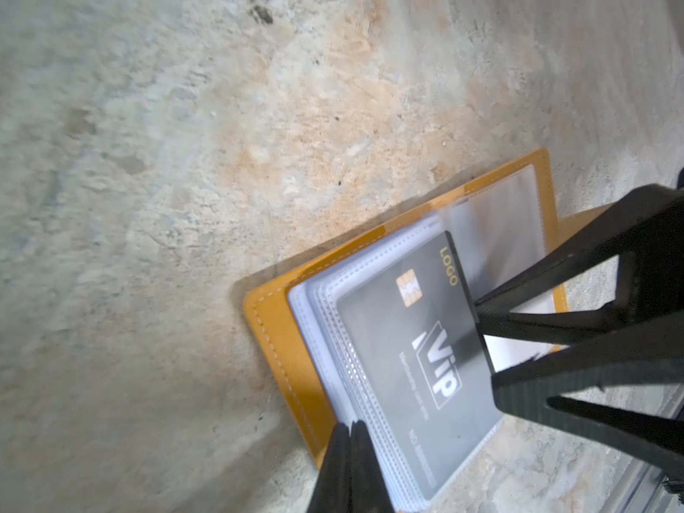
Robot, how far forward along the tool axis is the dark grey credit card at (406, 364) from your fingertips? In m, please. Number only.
0.018
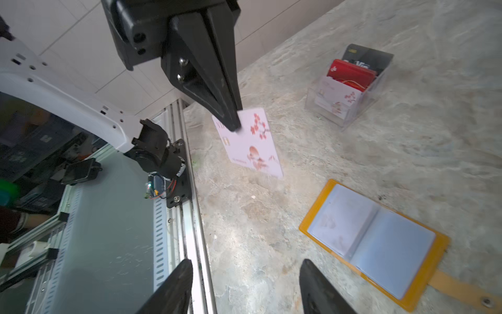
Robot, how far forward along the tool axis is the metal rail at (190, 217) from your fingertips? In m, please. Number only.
0.259
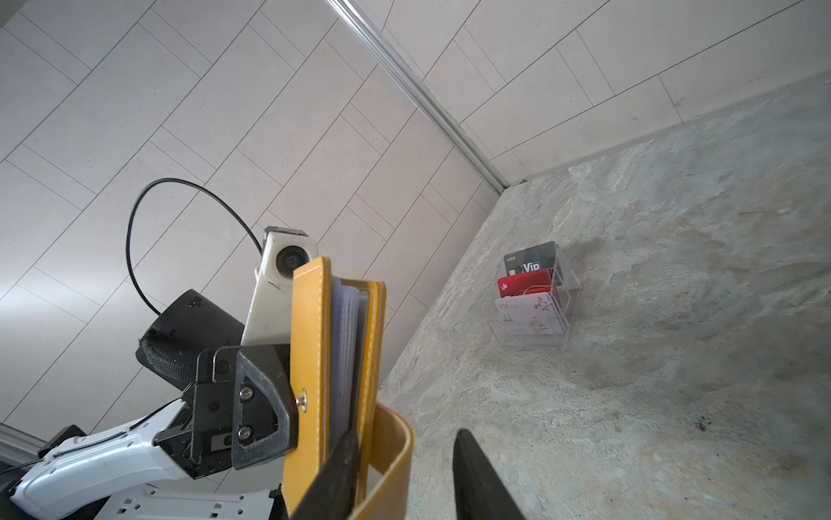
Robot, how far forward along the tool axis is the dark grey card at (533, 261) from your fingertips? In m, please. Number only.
0.324
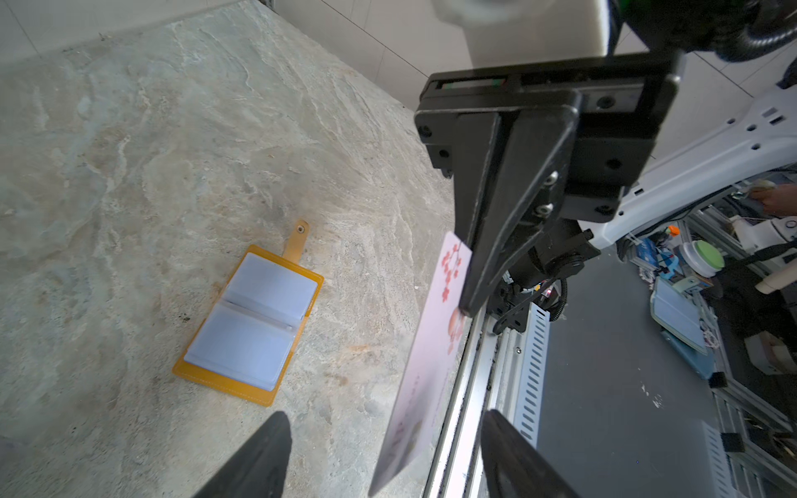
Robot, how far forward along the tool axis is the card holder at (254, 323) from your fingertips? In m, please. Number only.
0.201
